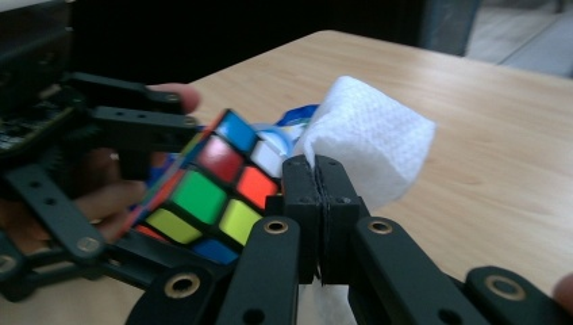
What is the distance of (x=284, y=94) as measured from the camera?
417 mm

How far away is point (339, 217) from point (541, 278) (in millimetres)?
196

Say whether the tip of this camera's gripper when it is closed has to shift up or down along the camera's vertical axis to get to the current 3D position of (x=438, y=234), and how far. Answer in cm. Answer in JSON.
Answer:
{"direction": "down", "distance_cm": 4.5}

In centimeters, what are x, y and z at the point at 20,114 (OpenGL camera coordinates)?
(-10.9, 2.0, -12.0)

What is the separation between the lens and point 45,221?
3.98 inches

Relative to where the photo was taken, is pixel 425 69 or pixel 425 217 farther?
pixel 425 69

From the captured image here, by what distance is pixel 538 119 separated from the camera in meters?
0.31

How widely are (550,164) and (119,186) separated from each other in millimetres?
345

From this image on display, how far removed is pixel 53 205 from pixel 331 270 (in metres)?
0.10

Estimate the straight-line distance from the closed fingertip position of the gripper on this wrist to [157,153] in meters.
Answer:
0.10

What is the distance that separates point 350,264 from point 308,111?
0.25 m

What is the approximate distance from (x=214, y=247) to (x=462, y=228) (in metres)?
0.20

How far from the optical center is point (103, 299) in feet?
0.68

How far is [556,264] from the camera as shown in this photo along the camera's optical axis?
0.629 feet

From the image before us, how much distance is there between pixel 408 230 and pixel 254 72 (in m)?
0.36

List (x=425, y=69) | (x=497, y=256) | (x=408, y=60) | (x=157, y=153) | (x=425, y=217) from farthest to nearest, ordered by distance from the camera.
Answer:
(x=408, y=60), (x=425, y=69), (x=425, y=217), (x=497, y=256), (x=157, y=153)

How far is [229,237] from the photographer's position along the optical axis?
108mm

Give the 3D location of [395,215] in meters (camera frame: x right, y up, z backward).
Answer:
(0.089, -0.042, -0.235)

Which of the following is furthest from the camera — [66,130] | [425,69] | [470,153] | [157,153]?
[425,69]

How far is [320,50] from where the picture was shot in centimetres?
52.8

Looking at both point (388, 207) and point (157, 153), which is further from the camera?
point (388, 207)

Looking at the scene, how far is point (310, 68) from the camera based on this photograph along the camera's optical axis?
47.5 centimetres

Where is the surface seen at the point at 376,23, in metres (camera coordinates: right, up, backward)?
(0.394, 0.601, -1.258)

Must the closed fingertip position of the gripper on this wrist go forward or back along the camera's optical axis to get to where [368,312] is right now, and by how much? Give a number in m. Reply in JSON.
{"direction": "back", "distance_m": 0.048}

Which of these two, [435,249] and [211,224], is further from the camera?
[435,249]

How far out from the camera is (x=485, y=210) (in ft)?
0.75

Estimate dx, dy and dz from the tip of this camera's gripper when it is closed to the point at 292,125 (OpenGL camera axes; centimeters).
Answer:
(-0.1, 4.7, -18.4)
